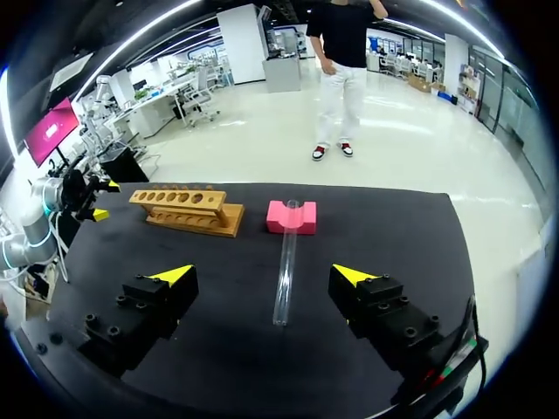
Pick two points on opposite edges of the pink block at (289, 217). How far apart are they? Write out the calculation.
Actual size ≈ 7.8 cm
Endpoints: (266, 217), (315, 218)
Size in the image = √((315 − 266)² + (218 − 217)²) = 49 px
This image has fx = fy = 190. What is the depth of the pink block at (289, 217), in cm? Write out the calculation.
Depth = focal length × actual size / size in the image = 190 × 7.8 / 49 = 30.2 cm
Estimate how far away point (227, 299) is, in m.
0.254
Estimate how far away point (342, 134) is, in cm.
165.7
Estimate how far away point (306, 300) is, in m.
0.237
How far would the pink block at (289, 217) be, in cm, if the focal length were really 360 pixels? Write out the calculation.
Depth = focal length × actual size / size in the image = 360 × 7.8 / 49 = 57.3 cm
